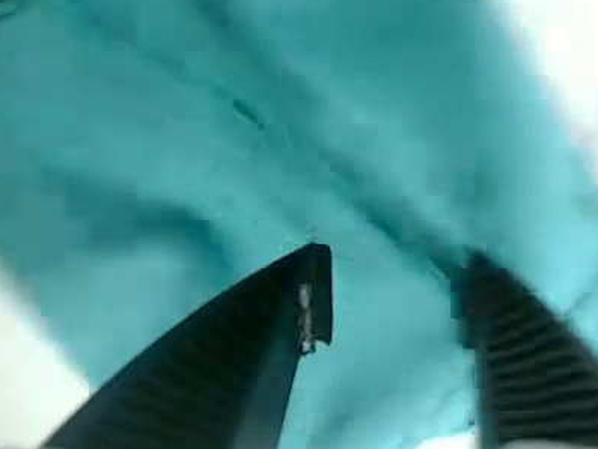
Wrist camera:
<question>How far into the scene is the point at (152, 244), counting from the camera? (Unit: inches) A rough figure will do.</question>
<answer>Roughly 7in.</answer>
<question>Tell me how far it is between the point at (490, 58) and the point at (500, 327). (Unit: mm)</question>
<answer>Close to 67mm.</answer>
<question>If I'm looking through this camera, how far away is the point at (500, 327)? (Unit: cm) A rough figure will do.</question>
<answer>Estimated at 11cm.</answer>
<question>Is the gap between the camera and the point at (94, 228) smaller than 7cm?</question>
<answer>No</answer>
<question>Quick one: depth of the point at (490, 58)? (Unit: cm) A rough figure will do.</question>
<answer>15cm.</answer>
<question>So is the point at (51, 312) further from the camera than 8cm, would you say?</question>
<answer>Yes</answer>
